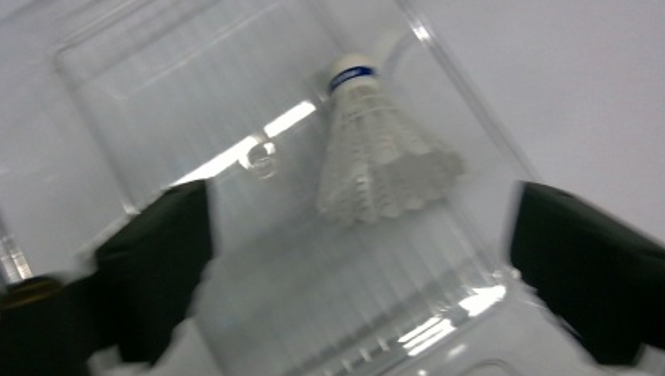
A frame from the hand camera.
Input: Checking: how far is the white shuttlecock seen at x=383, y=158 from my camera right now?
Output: 7.4 inches
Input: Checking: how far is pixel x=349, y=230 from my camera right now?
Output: 7.3 inches
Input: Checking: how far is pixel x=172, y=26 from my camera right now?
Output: 8.0 inches
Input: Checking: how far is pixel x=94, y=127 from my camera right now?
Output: 7.8 inches
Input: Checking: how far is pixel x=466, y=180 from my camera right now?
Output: 7.4 inches
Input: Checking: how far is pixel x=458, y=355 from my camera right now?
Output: 7.0 inches
